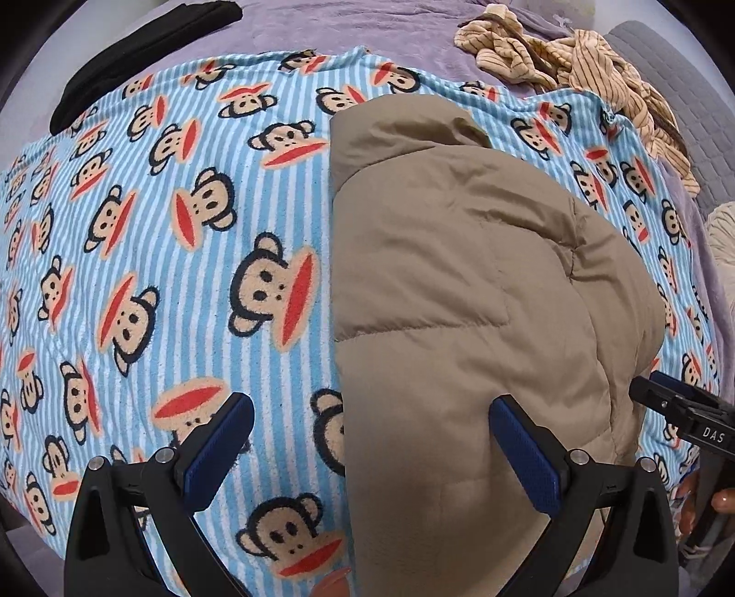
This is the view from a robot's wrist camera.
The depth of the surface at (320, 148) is 0.248 m.
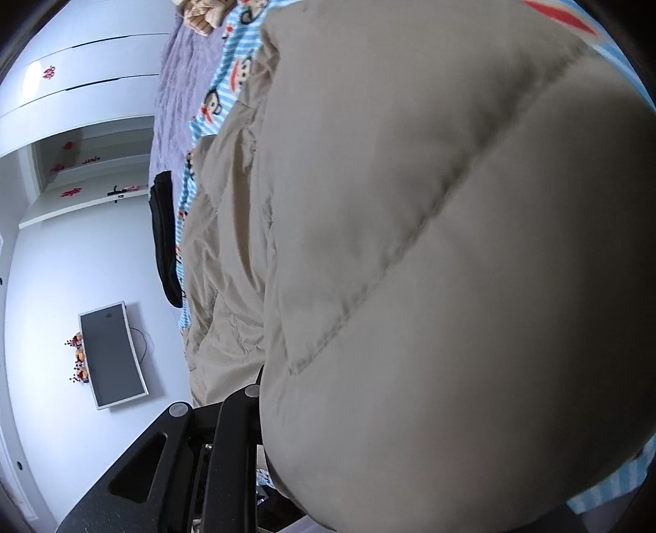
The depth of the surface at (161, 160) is 0.817 m.
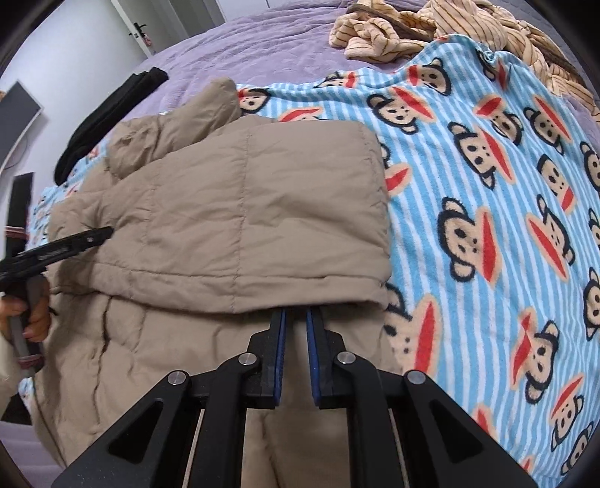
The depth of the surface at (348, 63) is 0.296 m.
